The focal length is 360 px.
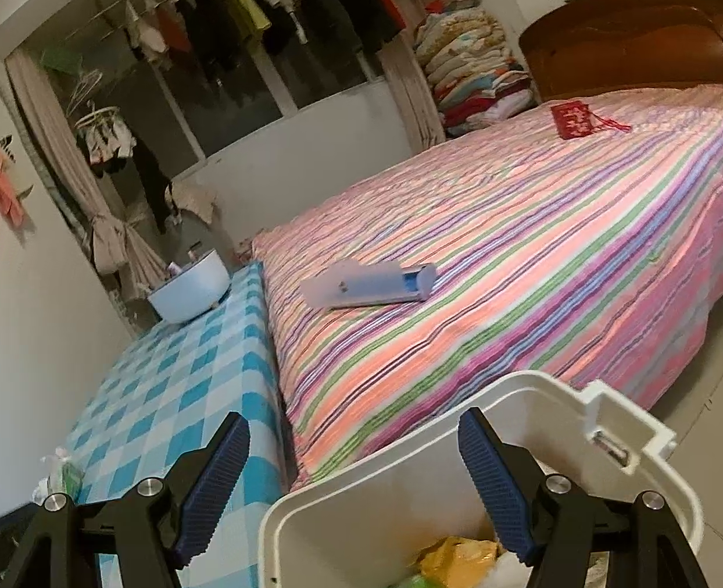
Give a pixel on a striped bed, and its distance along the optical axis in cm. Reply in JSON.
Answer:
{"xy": [529, 275], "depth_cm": 34.1}

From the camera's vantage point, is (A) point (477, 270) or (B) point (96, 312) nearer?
(A) point (477, 270)

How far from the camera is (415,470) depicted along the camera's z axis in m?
0.217

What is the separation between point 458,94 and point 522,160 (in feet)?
6.421

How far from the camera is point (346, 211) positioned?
103.8 cm

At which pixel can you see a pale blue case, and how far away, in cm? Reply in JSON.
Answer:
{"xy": [372, 287], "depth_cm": 38.1}

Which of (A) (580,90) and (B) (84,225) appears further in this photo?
(A) (580,90)

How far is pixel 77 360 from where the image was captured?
98.4cm

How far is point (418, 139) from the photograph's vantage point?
2733 millimetres

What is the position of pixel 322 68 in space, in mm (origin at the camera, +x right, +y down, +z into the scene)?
(-306, -1871, 2525)

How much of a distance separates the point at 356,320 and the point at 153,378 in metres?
0.465

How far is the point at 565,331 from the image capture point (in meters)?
0.341

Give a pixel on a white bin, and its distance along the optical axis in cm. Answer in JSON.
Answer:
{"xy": [331, 508], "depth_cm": 20.9}

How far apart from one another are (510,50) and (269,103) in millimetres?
1893

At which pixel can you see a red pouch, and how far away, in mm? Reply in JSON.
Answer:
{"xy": [575, 121], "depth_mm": 736}

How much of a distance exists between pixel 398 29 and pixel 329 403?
2.537 metres

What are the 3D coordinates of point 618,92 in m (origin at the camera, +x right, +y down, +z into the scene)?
(1.370, -1.117, 1.315)

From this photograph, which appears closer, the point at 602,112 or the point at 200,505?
the point at 200,505

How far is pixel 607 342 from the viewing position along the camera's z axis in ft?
1.191

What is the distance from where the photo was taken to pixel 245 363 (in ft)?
1.500

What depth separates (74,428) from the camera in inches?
23.07
